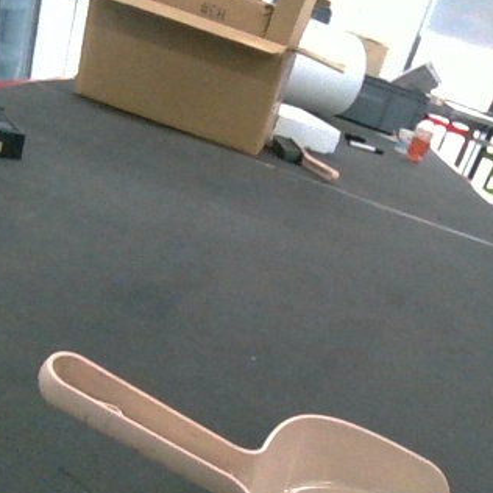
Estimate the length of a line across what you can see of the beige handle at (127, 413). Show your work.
Real span ≈ 12.9 cm
Edges: (43, 367), (245, 479)
Apparent span = sqrt((245 - 43)^2 + (479 - 367)^2) = 231 px
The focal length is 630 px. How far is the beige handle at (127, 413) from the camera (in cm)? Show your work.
Distance from the camera = focal length * real span / apparent span = 630 * 12.9 / 231 = 35.2 cm
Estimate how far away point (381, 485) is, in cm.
47.3
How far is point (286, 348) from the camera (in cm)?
67.9
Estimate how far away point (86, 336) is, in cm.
57.9
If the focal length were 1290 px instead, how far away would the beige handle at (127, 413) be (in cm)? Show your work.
Distance from the camera = focal length * real span / apparent span = 1290 * 12.9 / 231 = 72.0 cm
